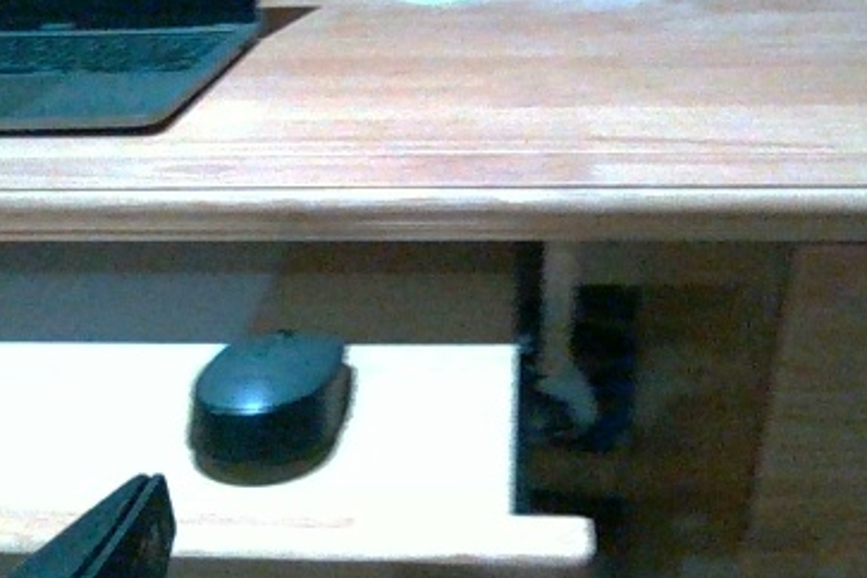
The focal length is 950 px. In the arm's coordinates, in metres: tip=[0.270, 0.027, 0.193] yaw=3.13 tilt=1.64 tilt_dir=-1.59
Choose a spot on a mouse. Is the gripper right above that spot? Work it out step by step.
Mouse: pixel (275, 392)
Where the gripper would land: below the picture
Gap right in the picture: about -0.089 m
Gap up in the picture: about 0.231 m
Picture right, in the arm's axes = (cos(yaw), sin(yaw)) = (cos(3.13), sin(3.13)) = (-1.000, 0.012)
Picture up, in the arm's axes = (-sin(yaw), cos(yaw)) = (-0.012, -1.000)
Move = gap right * picture right + gap up * picture up = -0.089 * (-1.000, 0.012) + 0.231 * (-0.012, -1.000) = (0.086, -0.232) m
Target = tip + move = (0.270, 0.027) + (0.086, -0.232) = (0.356, -0.205) m
Distance to move = sqrt(0.086^2 + (-0.232)^2) = 0.247 m
Lined up (within 0.02 m)? 0.247 >= 0.02, so no
